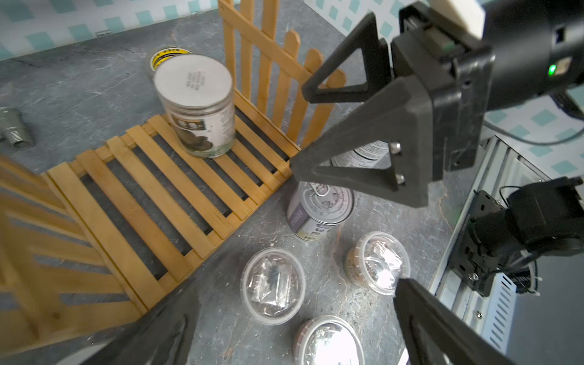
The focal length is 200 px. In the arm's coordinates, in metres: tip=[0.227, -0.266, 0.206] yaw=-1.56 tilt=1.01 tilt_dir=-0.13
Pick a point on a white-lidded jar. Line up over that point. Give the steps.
White-lidded jar: pixel (193, 81)
Going straight down, the gripper lands at: (267, 297)
Error right in the picture ≈ -0.105 m
Error up in the picture ≈ 0.203 m
Picture right, in the arm's axes = (cos(yaw), sin(yaw)) = (cos(-1.56), sin(-1.56)) = (0.011, -1.000)
Picture up, in the arm's axes = (-sin(yaw), cos(yaw)) = (1.000, 0.011)
Move = error right · picture right + error up · picture up = -0.105 · (0.011, -1.000) + 0.203 · (1.000, 0.011) = (0.202, 0.107) m
New position = tip + move = (0.227, -0.266) + (0.202, 0.107) = (0.429, -0.159) m
Length of the move = √(0.202² + 0.107²) = 0.229 m
Lined up before moving (within 0.02 m)? 0.229 ≥ 0.02, so no
